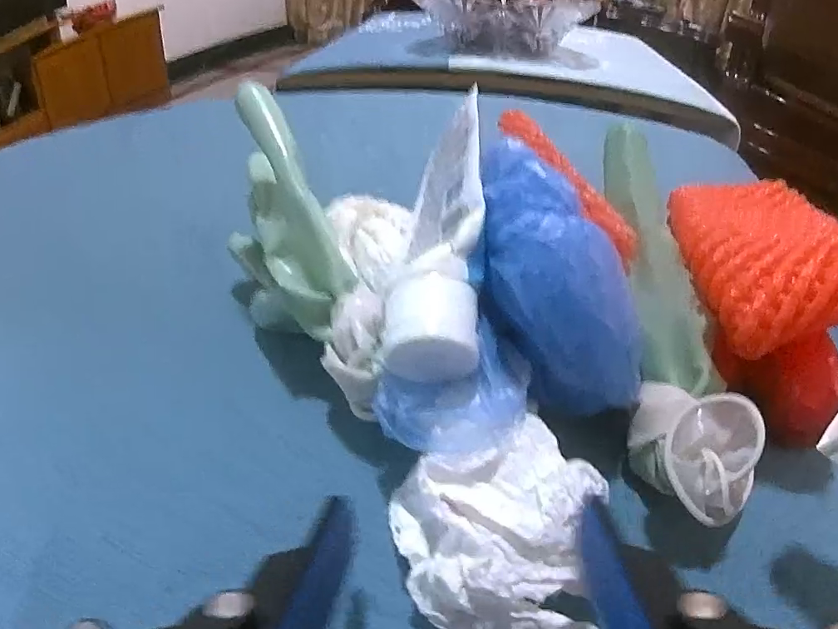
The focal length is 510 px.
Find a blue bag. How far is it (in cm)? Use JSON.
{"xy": [557, 287], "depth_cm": 14.0}
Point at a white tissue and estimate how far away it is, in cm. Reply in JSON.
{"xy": [484, 527], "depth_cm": 12.5}
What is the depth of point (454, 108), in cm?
40.9
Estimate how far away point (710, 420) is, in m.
0.139
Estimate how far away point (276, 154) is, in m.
0.167
